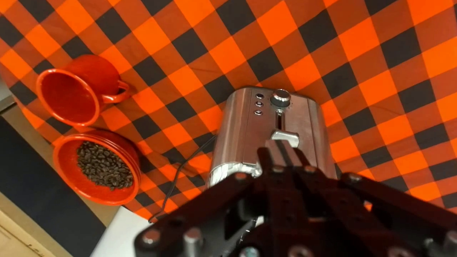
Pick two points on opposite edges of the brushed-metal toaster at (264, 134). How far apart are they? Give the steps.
True span ≈ 14.1 cm
Opposite edges: (217, 138), (325, 130)
Span in pixels = √((325 - 217)² + (138 - 130)²) = 108 px
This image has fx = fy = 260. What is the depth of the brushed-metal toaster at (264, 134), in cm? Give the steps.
Depth = focal length × true span / span in pixels = 260 × 14.1 / 108 = 33.9 cm
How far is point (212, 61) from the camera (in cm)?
39.3
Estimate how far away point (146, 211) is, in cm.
63.8
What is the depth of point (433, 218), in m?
0.096
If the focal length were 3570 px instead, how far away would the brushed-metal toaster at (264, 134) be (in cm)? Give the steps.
Depth = focal length × true span / span in pixels = 3570 × 14.1 / 108 = 466.1 cm
